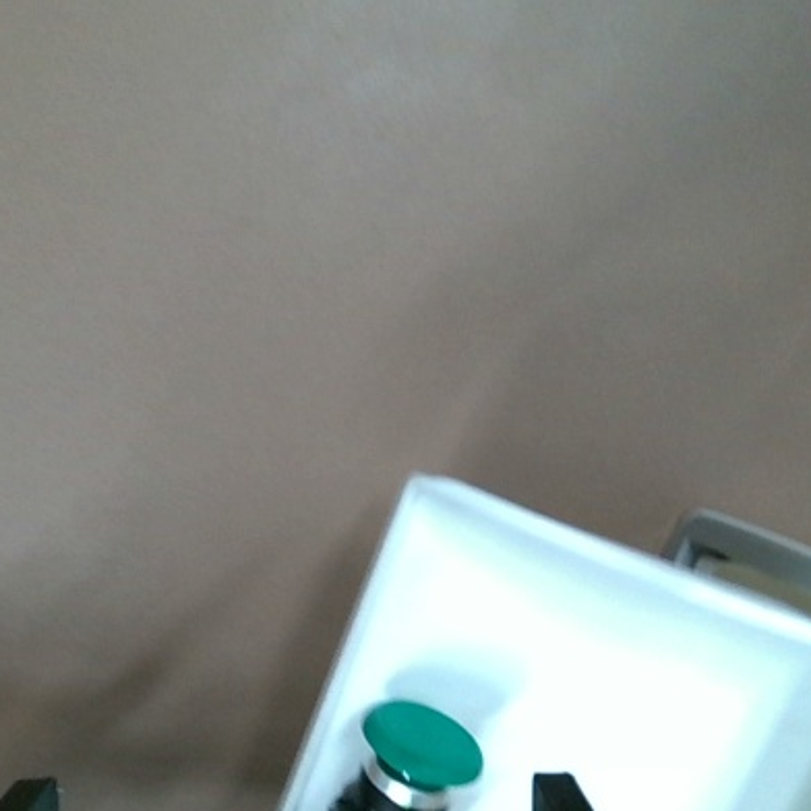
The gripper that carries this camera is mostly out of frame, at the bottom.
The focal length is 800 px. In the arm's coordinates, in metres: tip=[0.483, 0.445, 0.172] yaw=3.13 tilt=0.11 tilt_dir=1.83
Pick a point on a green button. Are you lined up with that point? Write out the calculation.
Green button: pixel (423, 747)
Going straight down, the gripper lands at: (304, 550)
Error right in the image ≈ 0.034 m
Error up in the image ≈ -0.030 m
Image right, in the arm's axes = (cos(yaw), sin(yaw)) = (cos(3.13), sin(3.13)) = (-1.000, 0.012)
Image up, in the arm's axes = (-sin(yaw), cos(yaw)) = (-0.012, -1.000)
Move = error right × image right + error up × image up = 0.034 × (-1.000, 0.012) + (-0.030) × (-0.012, -1.000) = (-0.034, 0.030) m
Goal = tip + move = (0.483, 0.445) + (-0.034, 0.030) = (0.449, 0.475) m
Length of the move = √((-0.034)² + 0.030²) = 0.045 m
Lined up (within 0.02 m)? 0.045 ≥ 0.02, so no
